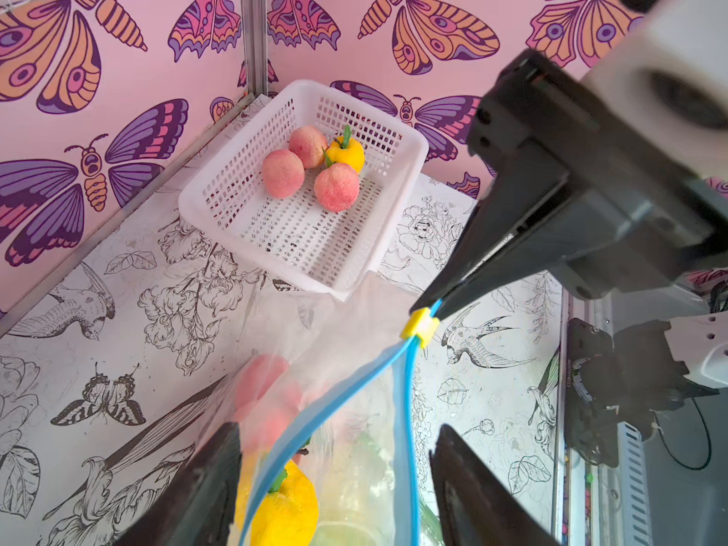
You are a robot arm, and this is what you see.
Need depth of the white basket near (237, 156) from the camera. Report lengths in millimeters. Answer: 436 mm.
How much distance lies between the yellow pepper near (287, 505) and the white basket near (237, 156), point to point? Report lengths in millimeters. Answer: 412 mm.
Who's farther from the camera here, the yellow pepper near (287, 505) or the spot at pixel (619, 477)? Answer: The spot at pixel (619, 477).
